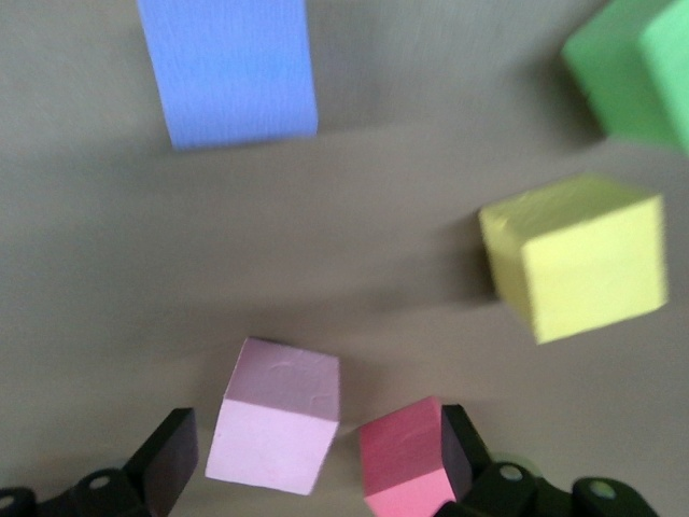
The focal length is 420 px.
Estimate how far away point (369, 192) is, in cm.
23.5
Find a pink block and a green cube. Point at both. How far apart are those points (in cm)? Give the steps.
Pink block: at (278, 419), depth ≈ 21.7 cm
Green cube: at (628, 58), depth ≈ 17.0 cm
Difference across the image ≈ 22.5 cm
Depth difference = 21.7 - 17.0 = 4.7 cm
Straight-line distance = √(difference across the image² + depth difference²) = √(22.5² + 4.7²) = 23.0 cm
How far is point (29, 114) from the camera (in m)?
0.213
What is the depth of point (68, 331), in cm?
26.0
